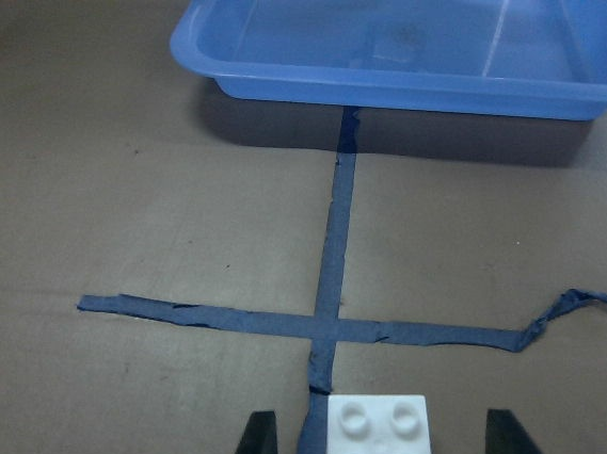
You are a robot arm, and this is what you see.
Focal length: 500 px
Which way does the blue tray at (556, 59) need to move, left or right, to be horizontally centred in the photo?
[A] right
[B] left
B
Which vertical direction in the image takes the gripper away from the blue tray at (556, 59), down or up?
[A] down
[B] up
A
